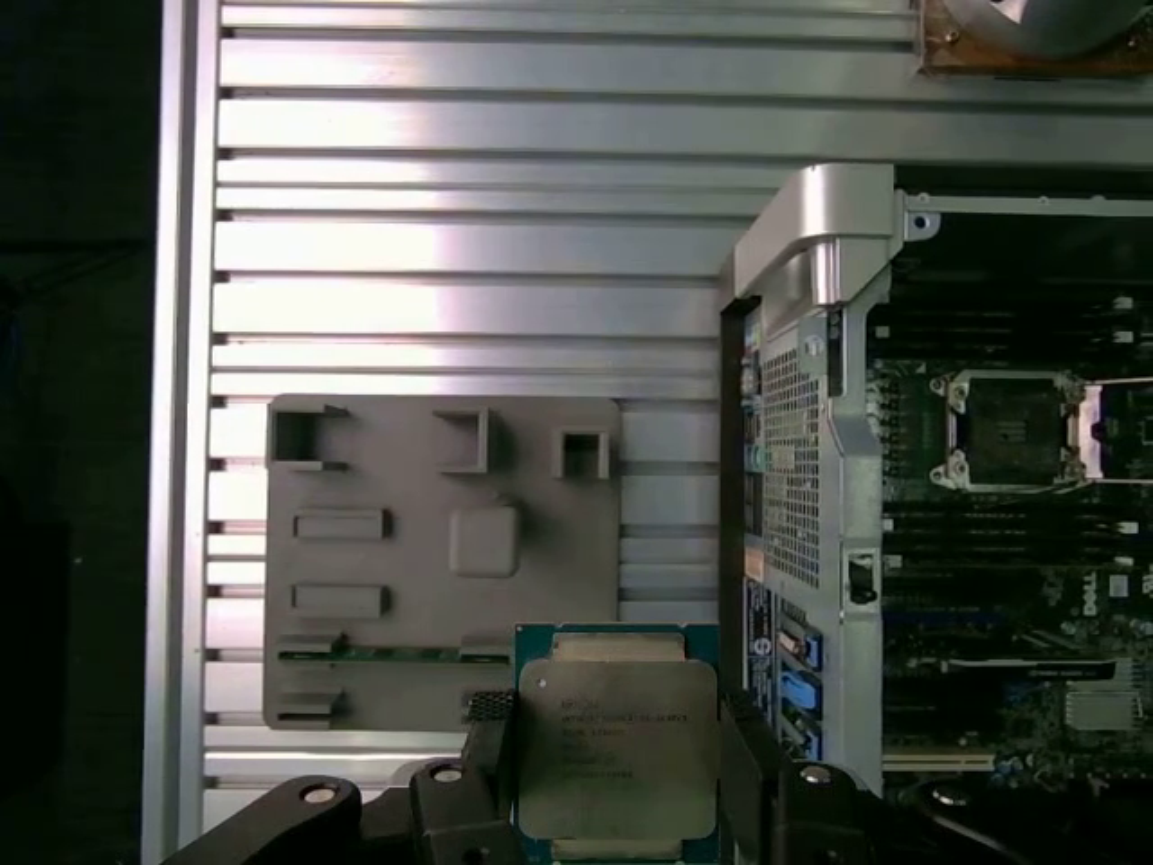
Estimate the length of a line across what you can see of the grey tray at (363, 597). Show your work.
True size ≈ 21.6 cm
Edge pixels: (269, 561), (617, 565)
Size in the image = √((617 - 269)² + (565 - 561)²) = 348 px
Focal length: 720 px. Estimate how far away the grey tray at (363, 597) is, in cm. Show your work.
Distance from the camera = focal length · true size / size in the image = 720 · 21.6 / 348 = 44.7 cm
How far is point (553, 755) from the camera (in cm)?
15.1
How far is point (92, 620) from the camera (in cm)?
126.3
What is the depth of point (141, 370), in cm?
128.2
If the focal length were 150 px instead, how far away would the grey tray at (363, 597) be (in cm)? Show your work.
Distance from the camera = focal length · true size / size in the image = 150 · 21.6 / 348 = 9.3 cm
